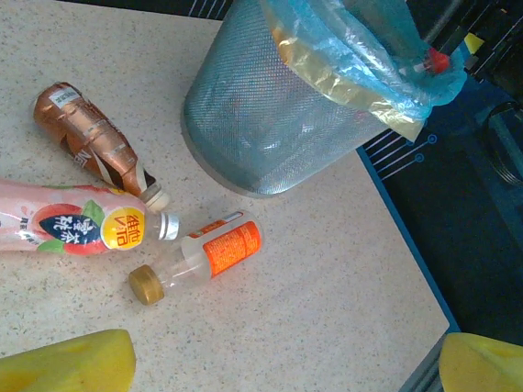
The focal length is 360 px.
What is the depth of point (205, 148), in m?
0.472
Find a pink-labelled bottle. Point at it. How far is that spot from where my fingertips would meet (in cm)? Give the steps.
Where the fingertips would meet: at (285, 351), depth ≈ 9.3 cm
Pink-labelled bottle: at (82, 219), depth ≈ 32.7 cm
Ahead = object depth - fingertip depth = 32.7 - 9.3 = 23.4 cm
Right of the fingertips ≈ -18.4 cm
Down from the fingertips ≈ -3.4 cm
Total distance = √(ahead² + right² + down²) = √(23.4² + (-18.4)² + (-3.4)²) = 30.0 cm
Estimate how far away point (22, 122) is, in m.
0.386
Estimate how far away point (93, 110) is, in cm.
37.6
